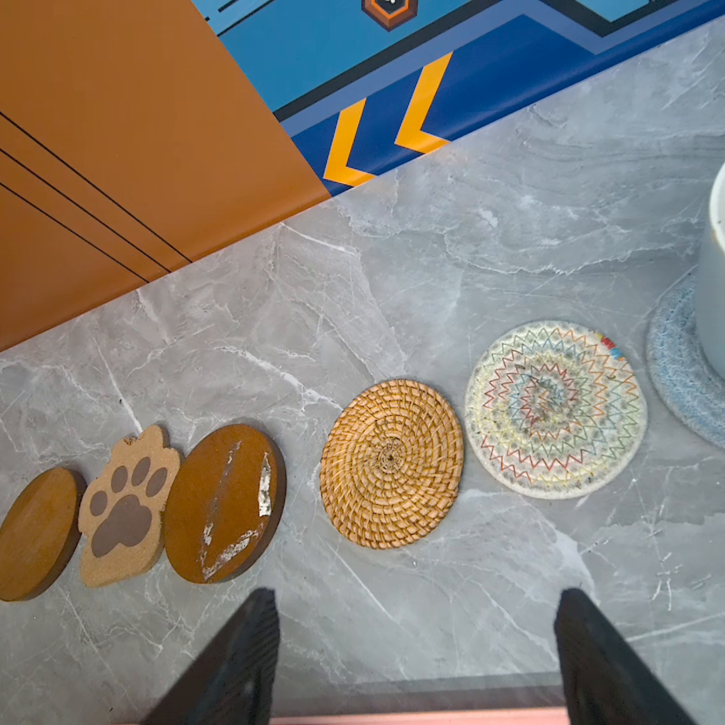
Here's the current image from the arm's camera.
> Determine if the end effector, advanced 7 cm along its pointing direction, would still be short of the tag at (609, 346).
(a) Yes
(b) No
a
> Estimate how far the tag at (609, 346) sits to the left or right of the gripper tips.
(a) right by 11.5 cm
(b) left by 11.5 cm
a
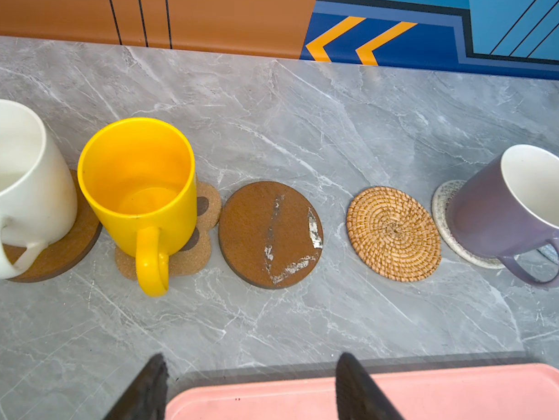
> Determine if the end effector, advanced 12 cm along its pointing direction, would still be short of the cream woven coaster at (439, 212).
(a) Yes
(b) No
a
> Estimate how far the bare brown disc sits to the left or right of the gripper tips. [centimetres]
Right by 2.0 cm
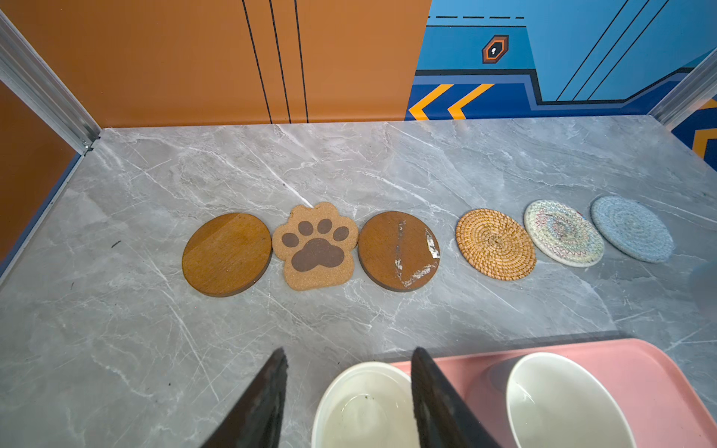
> Determine if the end effector, advanced 13 cm along its pointing direction, would still be short of the white cup at (360, 410).
(a) Yes
(b) No
b
> Estimate how far the tray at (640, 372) sits to the left or right of the gripper tips.
(a) right by 32.1 cm
(b) left by 32.1 cm
a
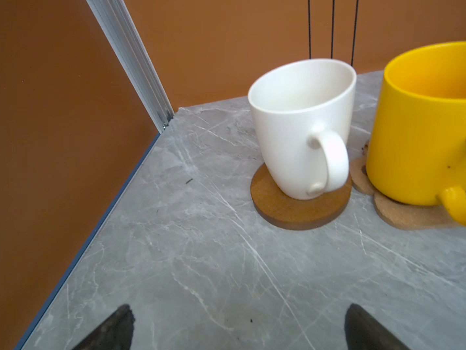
> Determine if the end effector, advanced 20 cm along its pointing direction, would still be short of the tan paw-shaped coaster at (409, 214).
(a) Yes
(b) No
b
> Estimate how far the tan paw-shaped coaster sits to the left or right of the gripper tips.
(a) right by 15.4 cm
(b) left by 15.4 cm
a
